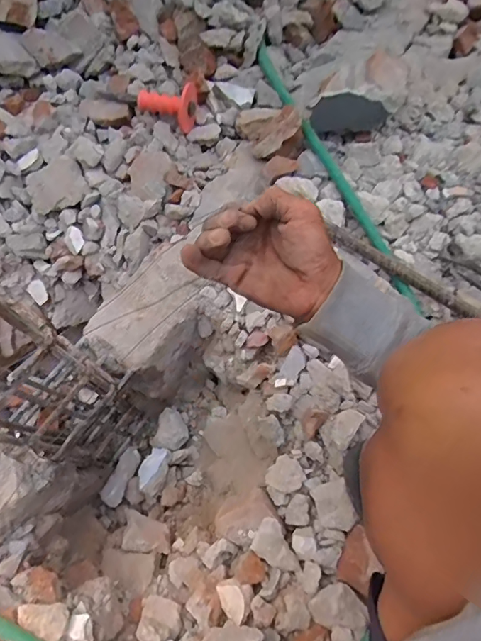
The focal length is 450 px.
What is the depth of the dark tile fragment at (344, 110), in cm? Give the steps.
Endpoints: (309, 119), (389, 114)
Physical size ≈ 13.3 cm
Size in the image = √((389 − 309)² + (119 − 114)²) = 80 px
Distance = focal length × physical size ÷ size in the image = 450 × 13.3 ÷ 80 = 74.8 cm
